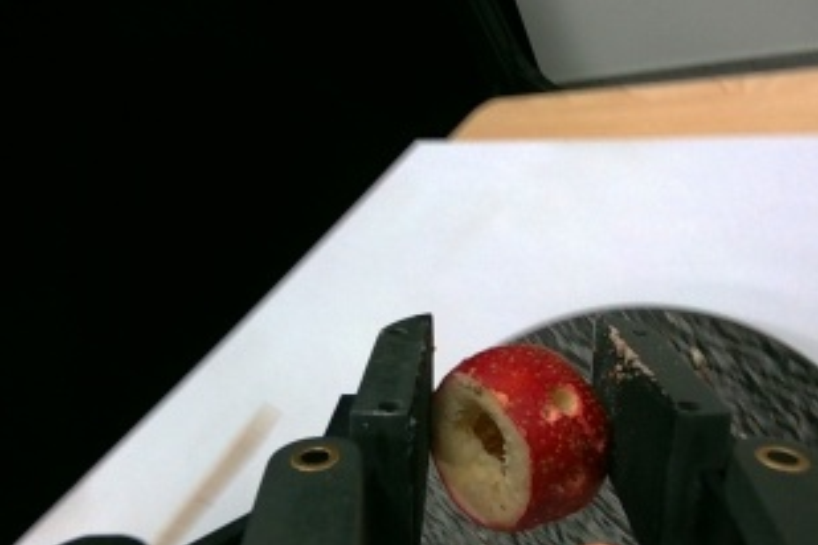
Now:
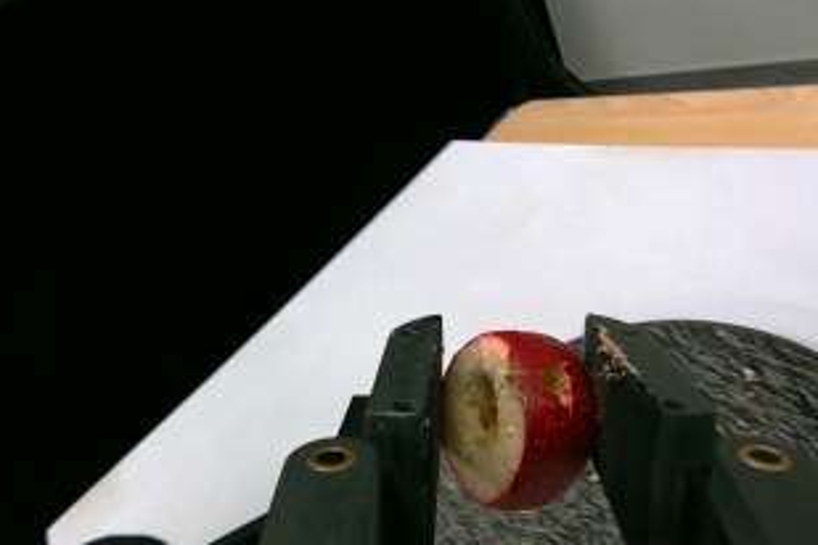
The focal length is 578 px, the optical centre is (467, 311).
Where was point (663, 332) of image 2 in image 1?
[615, 318]
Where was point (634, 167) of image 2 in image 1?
[592, 161]
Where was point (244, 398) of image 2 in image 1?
[213, 404]
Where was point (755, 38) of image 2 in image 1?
[721, 34]
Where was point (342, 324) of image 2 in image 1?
[310, 326]
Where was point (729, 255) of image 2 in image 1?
[682, 242]
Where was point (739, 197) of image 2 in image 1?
[692, 185]
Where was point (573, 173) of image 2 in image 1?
[534, 168]
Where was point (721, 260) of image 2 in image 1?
[674, 247]
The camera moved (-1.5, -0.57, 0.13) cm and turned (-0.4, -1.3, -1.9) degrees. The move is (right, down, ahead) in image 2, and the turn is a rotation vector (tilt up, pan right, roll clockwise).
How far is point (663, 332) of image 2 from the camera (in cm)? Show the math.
Same point in image 1: (615, 318)
Lens distortion: small
With the camera's turn undone = (615, 318) rotated by (0.4, 1.3, 1.9) degrees = (629, 319)
Disparity in x = 629 - 663 = -34 px
Pixels from centre = 629 - 467 = 162 px
Depth = (focal length * move right - pixels from centre * move ahead) / disparity = (578 * (-1.5) - 162 * 0.13) / (-34) = (-867 - 21.06) / (-34) = -888.06 / (-34) = 26.1 cm
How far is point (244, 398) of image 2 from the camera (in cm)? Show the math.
Same point in image 1: (213, 404)
Lens distortion: small
With the camera's turn undone = (213, 404) rotated by (0.4, 1.3, 1.9) degrees = (226, 391)
Disparity in x = 226 - 244 = -18 px
Pixels from centre = 226 - 467 = -241 px
Depth = (focal length * move right - pixels from centre * move ahead) / disparity = (578 * (-1.5) - (-241) * 0.13) / (-18) = (-867 - (-31.33)) / (-18) = -835.67 / (-18) = 46.4 cm
